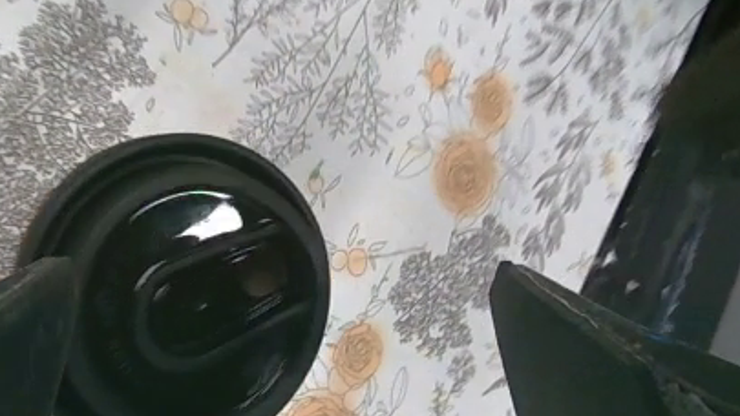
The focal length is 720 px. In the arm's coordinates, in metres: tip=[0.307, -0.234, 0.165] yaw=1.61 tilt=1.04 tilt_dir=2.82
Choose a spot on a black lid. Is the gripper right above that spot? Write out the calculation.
Black lid: pixel (192, 241)
Going straight down, the gripper lands at: (226, 272)
Offset right in the picture ~ -0.009 m
Offset up in the picture ~ 0.007 m
Picture right, in the arm's axes = (cos(yaw), sin(yaw)) = (cos(1.61), sin(1.61)) = (-0.039, 0.999)
Picture up, in the arm's axes = (-sin(yaw), cos(yaw)) = (-0.999, -0.039)
Move = offset right * picture right + offset up * picture up = -0.009 * (-0.039, 0.999) + 0.007 * (-0.999, -0.039) = (-0.007, -0.009) m
Goal = tip + move = (0.307, -0.234) + (-0.007, -0.009) = (0.300, -0.243) m
Distance to move = sqrt((-0.007)**2 + (-0.009)**2) = 0.011 m
Lined up (within 0.02 m)? 0.011 < 0.02, so yes
